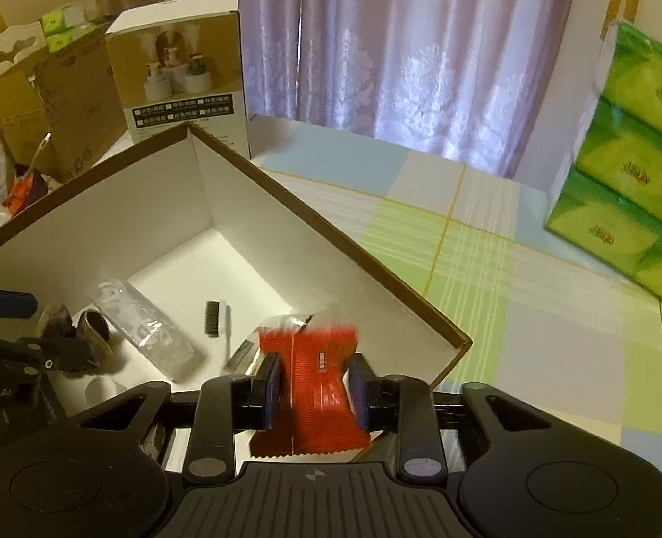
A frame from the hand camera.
Seen from the camera, which is farther off, point x=91, y=14 or point x=59, y=71?
1) point x=59, y=71
2) point x=91, y=14
Answer: 2) point x=91, y=14
Seen from the camera, which is farther off, point x=544, y=34 or point x=555, y=497?
1) point x=544, y=34
2) point x=555, y=497
Answer: 1) point x=544, y=34
Seen from the camera, which is farther off, point x=492, y=201 or point x=267, y=199?
1) point x=492, y=201
2) point x=267, y=199
Answer: 1) point x=492, y=201
How far into the scene is point x=66, y=96, counting from the camera?
1) 16.8 in
2) 9.6 in
3) 29.3 in
4) 5.5 in
Answer: 3) 29.3 in
Work out how far point x=492, y=201 is from point x=544, y=34.
1) 34.6 in
2) 51.0 in
Answer: 1) 34.6 in
Kindly provide the distance between point x=555, y=497 and point x=59, y=71.
1) 45.4 in
2) 77.7 in
3) 26.6 in
Answer: 1) 45.4 in
